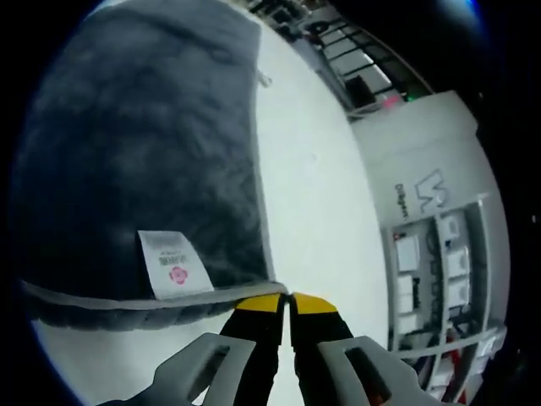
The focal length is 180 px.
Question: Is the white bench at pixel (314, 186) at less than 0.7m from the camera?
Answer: Yes

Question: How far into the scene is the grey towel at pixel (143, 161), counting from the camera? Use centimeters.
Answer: About 9.0cm

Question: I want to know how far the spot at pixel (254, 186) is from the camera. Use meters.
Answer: About 0.173m

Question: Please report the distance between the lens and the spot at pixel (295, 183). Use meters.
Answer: About 0.237m

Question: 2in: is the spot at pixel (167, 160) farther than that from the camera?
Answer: Yes

